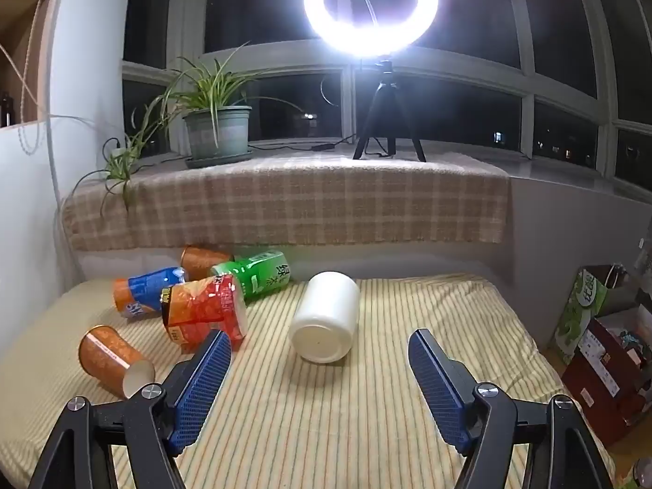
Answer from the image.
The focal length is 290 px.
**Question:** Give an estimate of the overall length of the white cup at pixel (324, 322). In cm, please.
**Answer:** 11 cm

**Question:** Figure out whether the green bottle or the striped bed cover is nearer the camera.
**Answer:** the striped bed cover

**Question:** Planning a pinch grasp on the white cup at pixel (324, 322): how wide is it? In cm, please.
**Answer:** 7 cm

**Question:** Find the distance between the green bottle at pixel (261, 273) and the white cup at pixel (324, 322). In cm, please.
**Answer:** 17 cm

